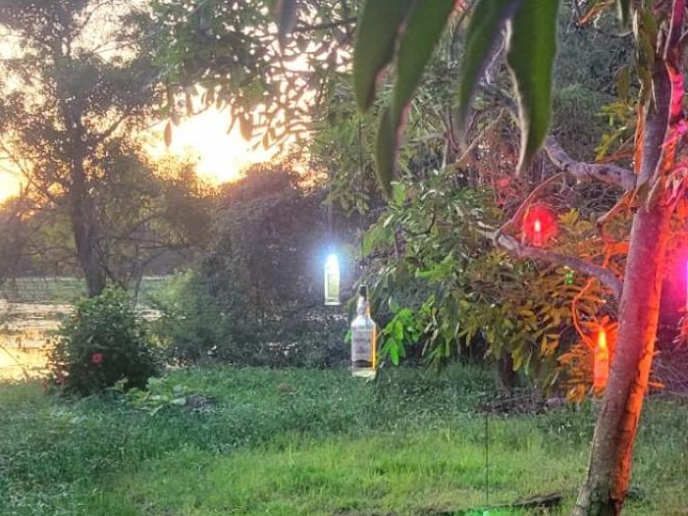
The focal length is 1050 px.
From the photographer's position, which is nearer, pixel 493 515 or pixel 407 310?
pixel 407 310

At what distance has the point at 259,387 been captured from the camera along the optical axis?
1017 centimetres

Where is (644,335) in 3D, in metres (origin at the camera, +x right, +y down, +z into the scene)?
(1.02, 0.26, 3.48)

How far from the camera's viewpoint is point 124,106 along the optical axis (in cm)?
1352

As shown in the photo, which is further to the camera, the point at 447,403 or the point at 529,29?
the point at 447,403

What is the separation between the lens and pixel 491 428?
747 cm

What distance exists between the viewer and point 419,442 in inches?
276

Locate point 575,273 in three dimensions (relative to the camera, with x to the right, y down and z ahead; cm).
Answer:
(96, 6, 428)

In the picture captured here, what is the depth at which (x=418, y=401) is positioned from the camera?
8.68 m

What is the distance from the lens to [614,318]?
4505 mm

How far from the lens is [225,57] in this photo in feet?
13.4

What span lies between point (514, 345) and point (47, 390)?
251 inches

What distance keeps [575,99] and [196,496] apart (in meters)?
3.74

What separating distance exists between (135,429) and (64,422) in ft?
1.73

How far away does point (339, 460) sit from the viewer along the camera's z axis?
6.60 meters

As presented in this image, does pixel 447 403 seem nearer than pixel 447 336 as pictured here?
No

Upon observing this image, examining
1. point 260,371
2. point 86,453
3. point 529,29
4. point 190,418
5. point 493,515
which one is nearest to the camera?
point 529,29

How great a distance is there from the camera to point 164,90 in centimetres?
431

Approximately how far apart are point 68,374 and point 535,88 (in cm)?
955

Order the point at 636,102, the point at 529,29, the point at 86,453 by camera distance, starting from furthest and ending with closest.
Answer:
the point at 86,453
the point at 636,102
the point at 529,29

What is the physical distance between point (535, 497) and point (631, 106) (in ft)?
7.74

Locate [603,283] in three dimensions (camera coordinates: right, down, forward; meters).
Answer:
(1.00, 0.10, 3.97)

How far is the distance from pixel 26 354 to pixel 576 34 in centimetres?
910
